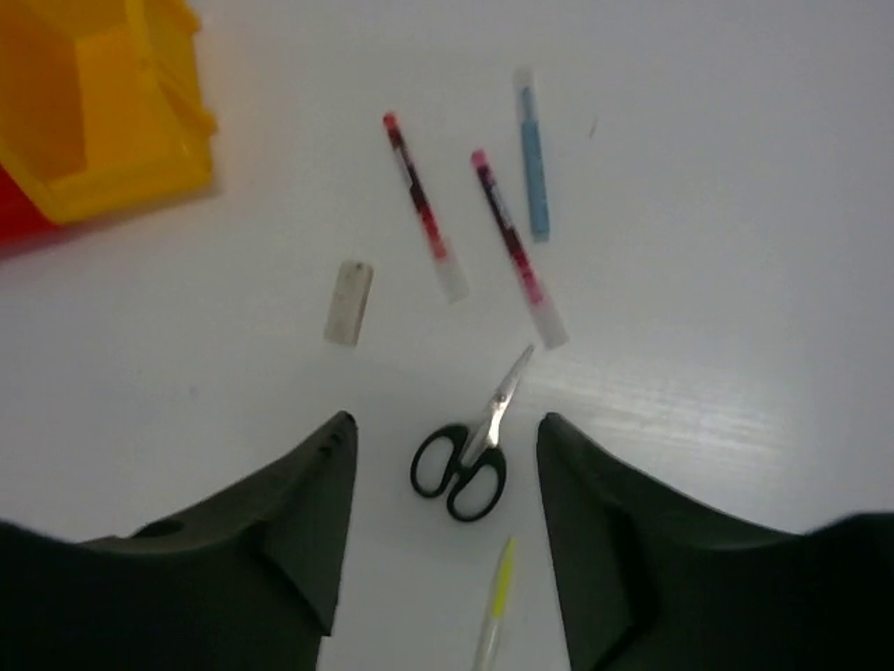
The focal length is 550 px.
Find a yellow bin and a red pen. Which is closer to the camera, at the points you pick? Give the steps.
Yellow bin: at (106, 126), depth: about 41.5 cm
Red pen: at (451, 278), depth: about 35.9 cm
Depths: 35.9 < 41.5
Closer to the camera: red pen
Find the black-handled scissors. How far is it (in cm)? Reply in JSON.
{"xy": [477, 450], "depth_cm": 33.9}
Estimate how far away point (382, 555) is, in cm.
34.1
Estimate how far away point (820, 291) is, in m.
0.319
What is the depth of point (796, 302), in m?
0.321
